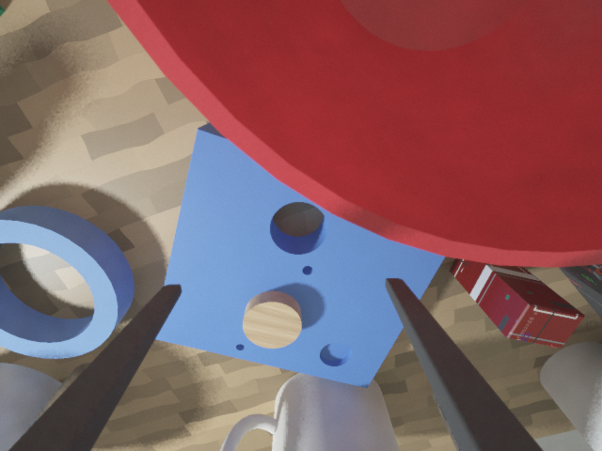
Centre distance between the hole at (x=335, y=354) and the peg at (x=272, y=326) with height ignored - 5.6 cm
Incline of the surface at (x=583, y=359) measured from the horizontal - 88°
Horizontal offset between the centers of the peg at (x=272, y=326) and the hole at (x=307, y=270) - 4.0 cm
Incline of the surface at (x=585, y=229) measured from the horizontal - 89°
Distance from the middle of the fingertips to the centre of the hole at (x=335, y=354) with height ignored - 11.0 cm
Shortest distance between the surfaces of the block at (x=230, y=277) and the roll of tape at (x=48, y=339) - 2.5 cm
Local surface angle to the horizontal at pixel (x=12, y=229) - 0°
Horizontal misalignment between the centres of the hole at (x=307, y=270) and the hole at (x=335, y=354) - 7.3 cm
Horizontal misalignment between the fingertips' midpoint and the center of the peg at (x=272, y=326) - 6.9 cm
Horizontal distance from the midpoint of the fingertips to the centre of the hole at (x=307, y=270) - 3.7 cm
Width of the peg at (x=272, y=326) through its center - 3.7 cm
